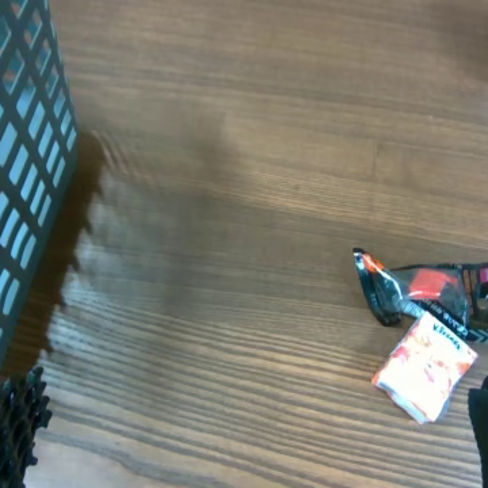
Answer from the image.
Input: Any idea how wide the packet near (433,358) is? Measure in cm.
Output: about 5.4 centimetres
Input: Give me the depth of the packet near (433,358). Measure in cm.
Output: about 34.7 centimetres
